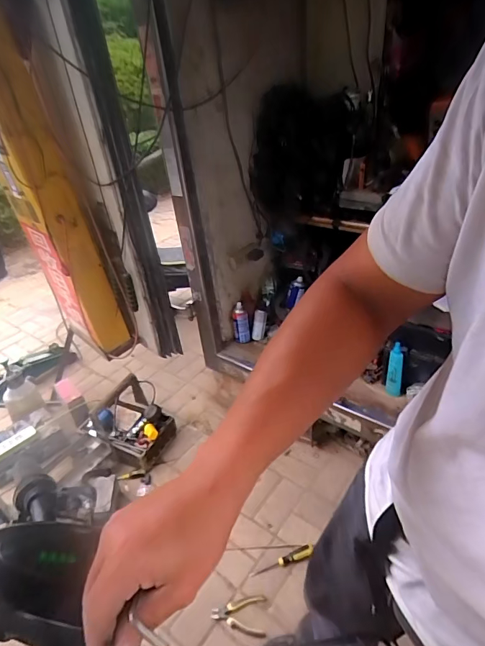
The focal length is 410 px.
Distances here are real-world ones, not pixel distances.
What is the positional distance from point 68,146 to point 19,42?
0.846 feet

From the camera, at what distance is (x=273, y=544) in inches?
49.69

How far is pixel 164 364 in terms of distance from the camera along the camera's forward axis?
2.01 meters

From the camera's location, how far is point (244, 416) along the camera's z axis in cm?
31.5

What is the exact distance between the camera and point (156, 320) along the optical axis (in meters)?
1.51

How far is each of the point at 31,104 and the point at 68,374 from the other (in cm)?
129.6

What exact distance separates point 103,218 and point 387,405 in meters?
1.08

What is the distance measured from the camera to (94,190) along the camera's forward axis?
124.3 centimetres

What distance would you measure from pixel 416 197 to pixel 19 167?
1.24 meters

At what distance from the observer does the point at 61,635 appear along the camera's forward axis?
0.30 meters

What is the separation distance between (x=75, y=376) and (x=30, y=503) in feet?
5.29

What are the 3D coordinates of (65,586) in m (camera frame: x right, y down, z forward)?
(-0.137, 0.204, 0.315)

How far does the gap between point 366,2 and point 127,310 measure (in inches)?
58.88

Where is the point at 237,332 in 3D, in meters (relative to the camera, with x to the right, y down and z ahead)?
(-0.019, 0.038, 1.593)

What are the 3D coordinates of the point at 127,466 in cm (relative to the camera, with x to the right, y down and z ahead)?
(-43.1, 53.5, 152.0)

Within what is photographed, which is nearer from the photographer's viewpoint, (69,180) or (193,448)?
(69,180)

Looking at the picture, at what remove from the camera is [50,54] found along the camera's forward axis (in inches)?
41.33

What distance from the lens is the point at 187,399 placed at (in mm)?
1807

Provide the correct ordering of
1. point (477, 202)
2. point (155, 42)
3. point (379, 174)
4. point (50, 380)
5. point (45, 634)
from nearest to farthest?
point (477, 202) → point (45, 634) → point (155, 42) → point (379, 174) → point (50, 380)

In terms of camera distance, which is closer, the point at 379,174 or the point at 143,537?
the point at 143,537

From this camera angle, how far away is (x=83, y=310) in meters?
1.52

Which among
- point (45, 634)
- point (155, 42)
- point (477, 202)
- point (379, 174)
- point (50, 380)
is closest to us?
point (477, 202)

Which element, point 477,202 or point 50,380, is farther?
point 50,380
